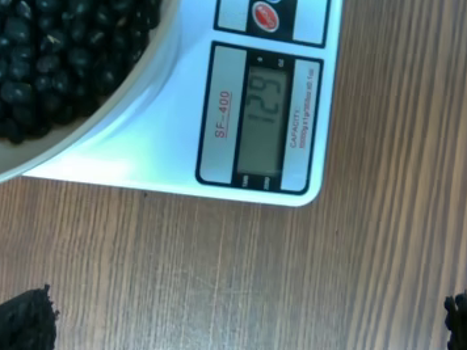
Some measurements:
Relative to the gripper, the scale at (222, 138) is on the left.
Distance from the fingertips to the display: 13.0 cm.
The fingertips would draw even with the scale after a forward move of 11.6 cm.
